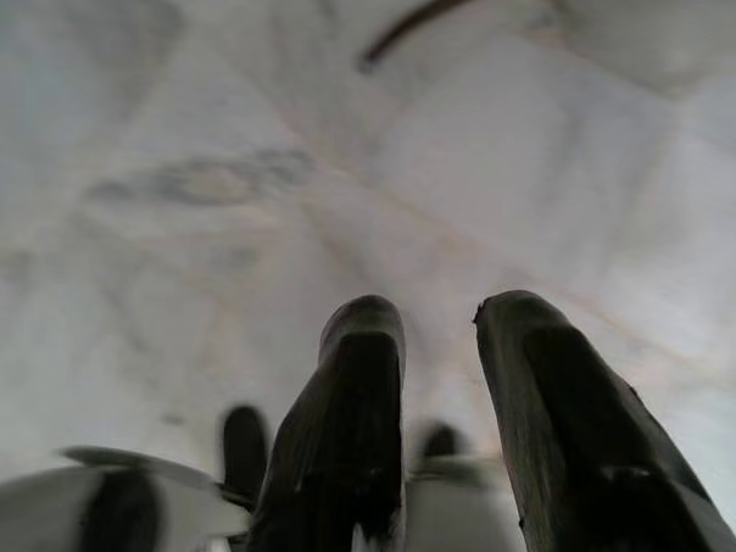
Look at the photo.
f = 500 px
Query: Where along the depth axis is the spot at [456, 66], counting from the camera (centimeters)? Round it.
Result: 75 cm
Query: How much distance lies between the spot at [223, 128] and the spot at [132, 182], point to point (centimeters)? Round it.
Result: 19 cm
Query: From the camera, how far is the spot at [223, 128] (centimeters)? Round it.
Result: 80 cm
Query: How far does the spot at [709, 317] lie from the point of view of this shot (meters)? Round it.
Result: 0.58 m
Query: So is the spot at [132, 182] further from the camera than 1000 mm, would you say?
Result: nope
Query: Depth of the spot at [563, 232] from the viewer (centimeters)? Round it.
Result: 63 cm
